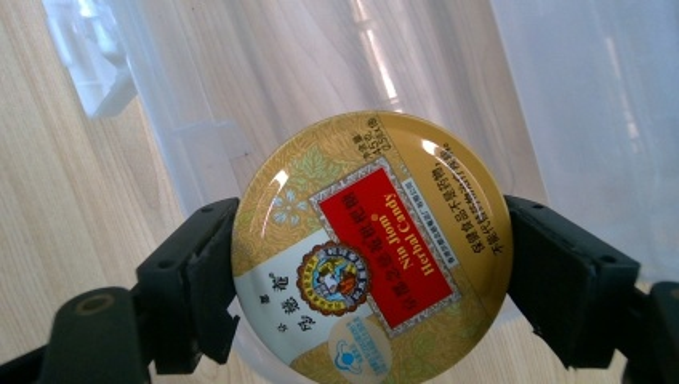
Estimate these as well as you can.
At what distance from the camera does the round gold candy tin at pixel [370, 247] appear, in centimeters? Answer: 8.1 cm, roughly.
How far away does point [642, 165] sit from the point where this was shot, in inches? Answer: Estimated at 10.1 in.
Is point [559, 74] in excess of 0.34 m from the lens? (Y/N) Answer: N.
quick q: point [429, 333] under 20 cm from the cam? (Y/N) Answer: Y.
